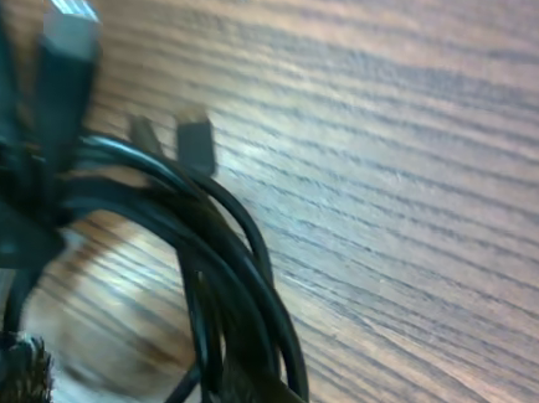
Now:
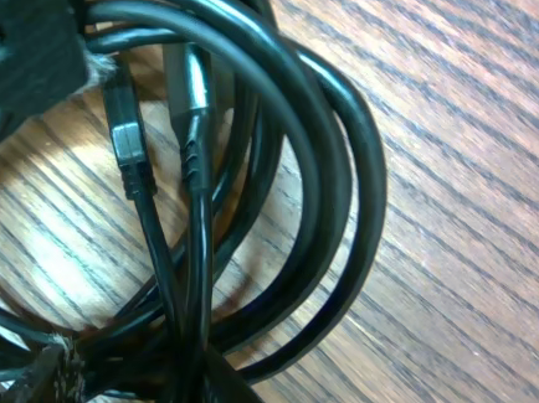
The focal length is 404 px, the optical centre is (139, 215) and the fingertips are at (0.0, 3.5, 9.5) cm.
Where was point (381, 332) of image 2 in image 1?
[312, 281]
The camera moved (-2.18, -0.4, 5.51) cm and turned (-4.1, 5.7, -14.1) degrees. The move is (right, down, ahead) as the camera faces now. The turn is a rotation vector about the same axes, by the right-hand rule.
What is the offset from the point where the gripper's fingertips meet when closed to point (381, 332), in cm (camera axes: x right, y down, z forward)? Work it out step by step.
Match in image 1: (312, 281)
Lens distortion: small
With the camera's turn undone = (312, 281) rotated by (4.1, -5.7, 14.1) degrees = (248, 284)
Shift in x = 248 - 381 = -133 px
Pixels from centre = 248 - 139 = 109 px
Depth = (focal length * move right - pixels from centre * move ahead) / shift = (404 * (-2.18) - 109 * 5.51) / (-133) = (-880.72 - 600.59) / (-133) = -1481.31 / (-133) = 11.1 cm
Right of the camera = (x - centre x) * depth / focal length = (381 - 139) * 11.1 / 404 = 6.6 cm
Down from the camera = (y - centre y) * depth / focal length = (332 - 215) * 11.1 / 404 = 3.2 cm
Offset = (right, down, depth) - fingertips = (6.6, 3.2, 11.1) - (0.0, 3.5, 9.5) = (6.6, -0.3, 1.6) cm
Would the fingertips close on that exact spot? no
